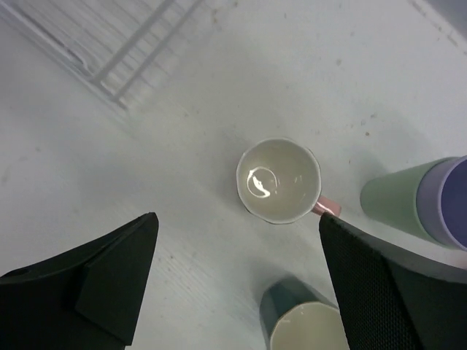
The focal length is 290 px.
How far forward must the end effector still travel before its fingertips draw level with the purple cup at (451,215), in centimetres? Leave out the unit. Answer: 6.4
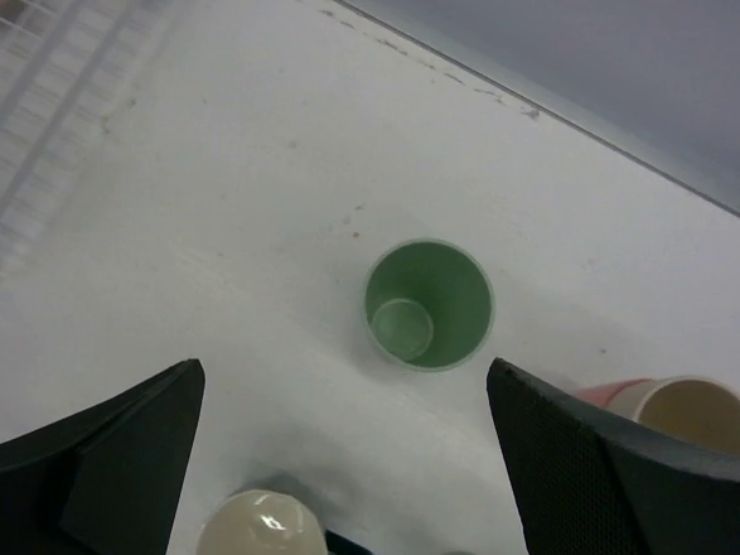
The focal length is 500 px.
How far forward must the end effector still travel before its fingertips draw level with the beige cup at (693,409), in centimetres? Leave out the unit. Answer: 6.1
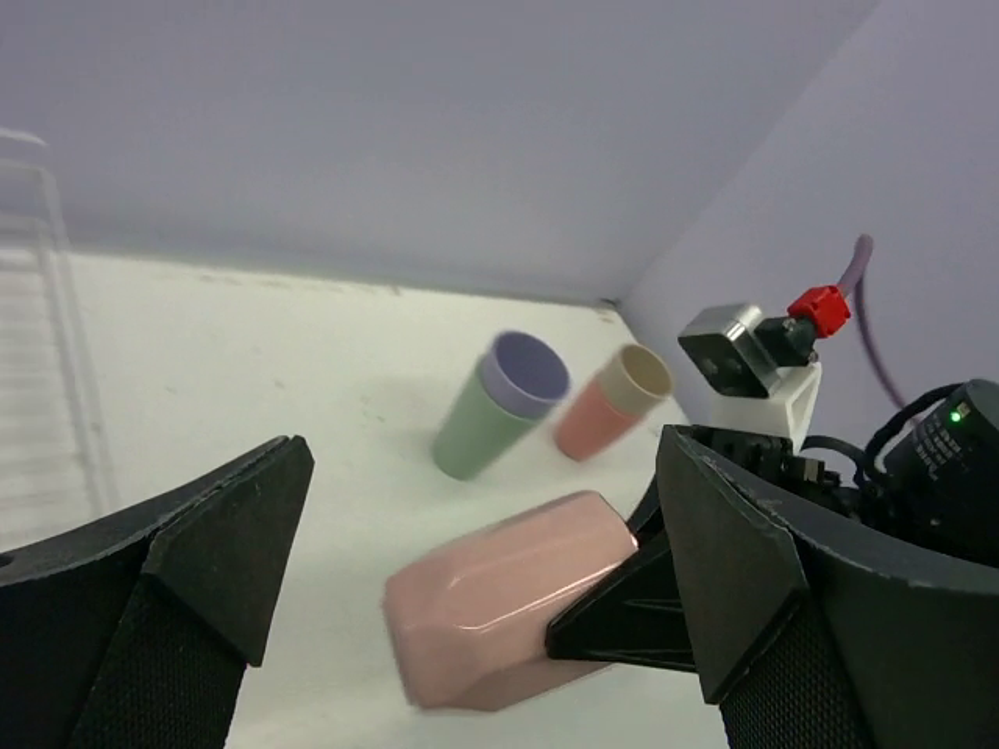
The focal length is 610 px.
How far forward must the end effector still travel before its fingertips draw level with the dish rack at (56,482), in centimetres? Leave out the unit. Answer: 16.1
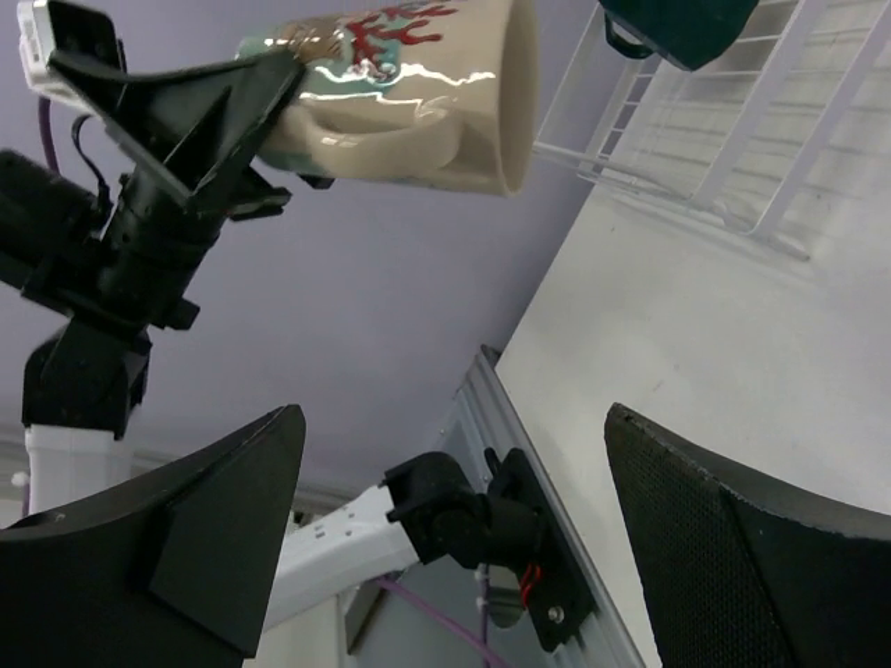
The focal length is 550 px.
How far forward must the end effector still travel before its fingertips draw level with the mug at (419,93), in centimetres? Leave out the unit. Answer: 13.9
